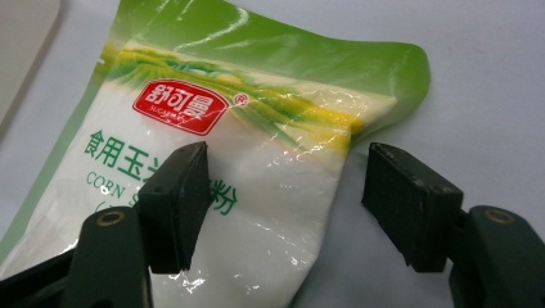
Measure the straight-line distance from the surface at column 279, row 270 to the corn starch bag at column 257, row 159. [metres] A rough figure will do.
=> 0.04
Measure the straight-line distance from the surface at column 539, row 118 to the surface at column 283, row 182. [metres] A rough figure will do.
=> 0.10
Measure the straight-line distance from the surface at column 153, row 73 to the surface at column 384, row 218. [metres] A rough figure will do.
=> 0.12
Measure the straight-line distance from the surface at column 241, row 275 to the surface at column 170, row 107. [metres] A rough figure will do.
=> 0.07
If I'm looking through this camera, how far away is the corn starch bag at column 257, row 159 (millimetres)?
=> 99
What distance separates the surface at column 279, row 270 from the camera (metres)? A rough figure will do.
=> 0.09
